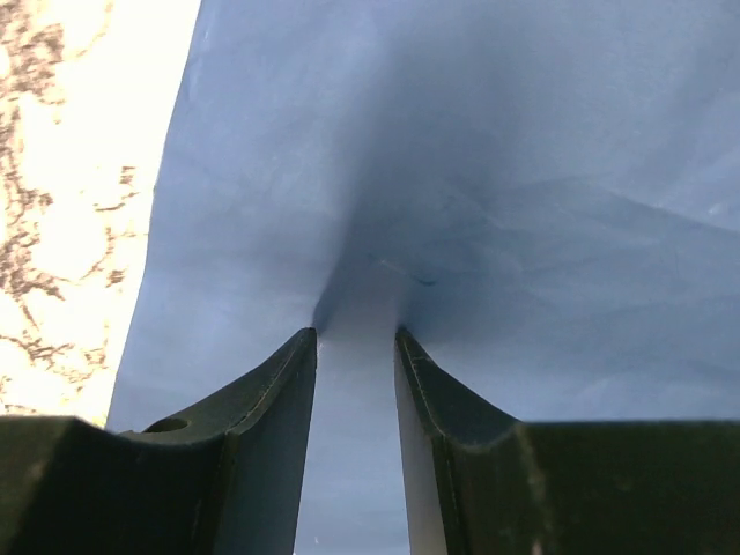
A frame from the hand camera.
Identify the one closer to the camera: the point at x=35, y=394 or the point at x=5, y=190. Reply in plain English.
It looks like the point at x=5, y=190 is nearer.

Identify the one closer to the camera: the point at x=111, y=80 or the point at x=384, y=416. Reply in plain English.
It looks like the point at x=111, y=80 is nearer.

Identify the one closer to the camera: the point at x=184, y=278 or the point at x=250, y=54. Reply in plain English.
It looks like the point at x=250, y=54 is nearer.

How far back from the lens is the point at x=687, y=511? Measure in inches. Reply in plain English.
1.2in or so.

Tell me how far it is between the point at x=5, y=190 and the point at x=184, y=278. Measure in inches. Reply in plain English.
Close to 2.7in.

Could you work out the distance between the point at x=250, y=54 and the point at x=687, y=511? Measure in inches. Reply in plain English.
My estimate is 4.9in.

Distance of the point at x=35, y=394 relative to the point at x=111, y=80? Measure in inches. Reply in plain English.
6.4in

